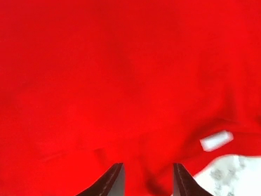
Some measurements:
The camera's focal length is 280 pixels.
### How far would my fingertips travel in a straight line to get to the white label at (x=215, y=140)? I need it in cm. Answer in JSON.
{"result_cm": 12.5}

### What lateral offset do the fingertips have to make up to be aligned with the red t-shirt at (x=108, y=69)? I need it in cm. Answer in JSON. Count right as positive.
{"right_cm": -3.4}

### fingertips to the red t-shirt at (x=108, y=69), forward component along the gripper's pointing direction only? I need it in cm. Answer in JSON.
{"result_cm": 10.1}

